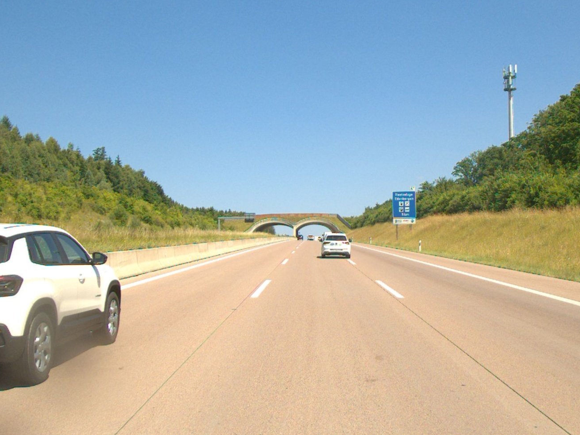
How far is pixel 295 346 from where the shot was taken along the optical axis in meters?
9.60

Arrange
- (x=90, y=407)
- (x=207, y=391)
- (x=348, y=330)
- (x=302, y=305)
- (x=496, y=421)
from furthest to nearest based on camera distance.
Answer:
(x=302, y=305) > (x=348, y=330) > (x=207, y=391) > (x=90, y=407) > (x=496, y=421)

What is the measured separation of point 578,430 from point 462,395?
1.42 m

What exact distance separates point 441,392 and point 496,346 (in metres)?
3.06

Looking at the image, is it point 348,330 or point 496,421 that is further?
point 348,330

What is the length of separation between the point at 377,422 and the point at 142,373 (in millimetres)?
3024

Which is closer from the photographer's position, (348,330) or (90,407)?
(90,407)

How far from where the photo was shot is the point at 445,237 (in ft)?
237

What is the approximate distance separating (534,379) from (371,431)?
2727 millimetres

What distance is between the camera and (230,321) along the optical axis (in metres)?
12.2

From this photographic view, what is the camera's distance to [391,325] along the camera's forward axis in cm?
1163

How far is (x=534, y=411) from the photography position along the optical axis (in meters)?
6.09

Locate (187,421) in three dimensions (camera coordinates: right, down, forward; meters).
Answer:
(-0.83, 1.57, 5.84)

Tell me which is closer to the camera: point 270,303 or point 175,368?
point 175,368

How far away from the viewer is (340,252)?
41.0 meters

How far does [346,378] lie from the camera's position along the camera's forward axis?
24.5 feet

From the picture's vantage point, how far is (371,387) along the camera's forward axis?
705 cm

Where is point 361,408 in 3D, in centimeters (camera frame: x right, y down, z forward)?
(62, 158, 619)

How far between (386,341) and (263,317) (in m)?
3.10

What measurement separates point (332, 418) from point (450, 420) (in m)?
0.96

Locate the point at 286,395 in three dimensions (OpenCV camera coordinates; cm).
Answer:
(-3, 159, 671)

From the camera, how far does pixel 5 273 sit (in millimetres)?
6659

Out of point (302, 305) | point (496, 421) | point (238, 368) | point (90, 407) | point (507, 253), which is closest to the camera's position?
point (496, 421)
